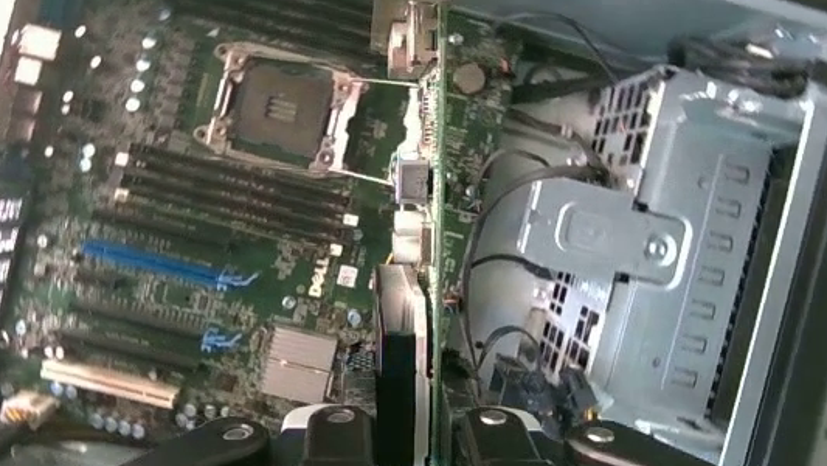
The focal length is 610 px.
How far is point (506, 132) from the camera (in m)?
0.416
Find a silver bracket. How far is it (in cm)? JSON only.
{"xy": [584, 232], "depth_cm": 32.7}
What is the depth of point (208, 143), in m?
0.397
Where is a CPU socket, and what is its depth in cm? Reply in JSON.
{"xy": [283, 109], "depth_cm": 39.8}
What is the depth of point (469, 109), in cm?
40.5
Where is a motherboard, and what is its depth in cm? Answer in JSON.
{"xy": [225, 182], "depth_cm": 39.7}
